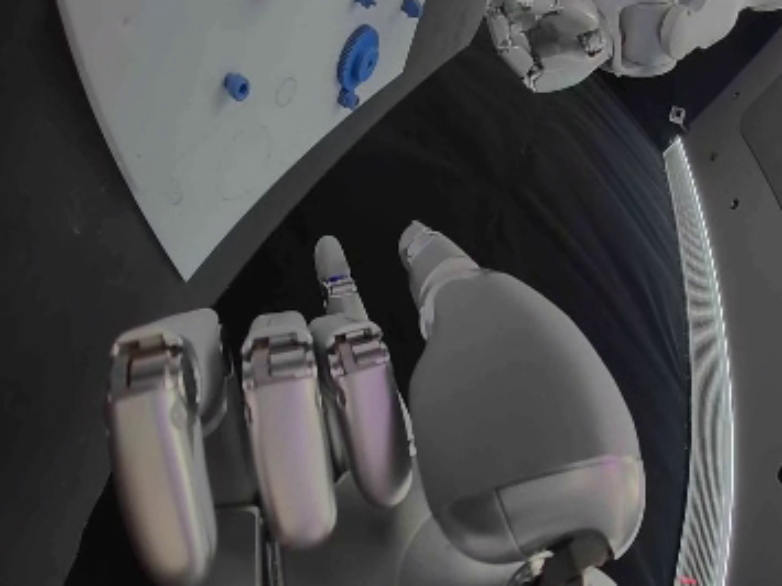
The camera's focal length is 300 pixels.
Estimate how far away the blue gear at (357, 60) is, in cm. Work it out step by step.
Physical span ≈ 7.5 cm
Edge pixels: (341, 103), (371, 27)
Span in the image = √((371 - 341)² + (103 - 27)²) = 82 px
Depth = focal length · physical span / span in the image = 300 · 7.5 / 82 = 27.4 cm
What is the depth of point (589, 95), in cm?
191.4
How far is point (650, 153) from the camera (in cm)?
228.2
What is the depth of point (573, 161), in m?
1.317
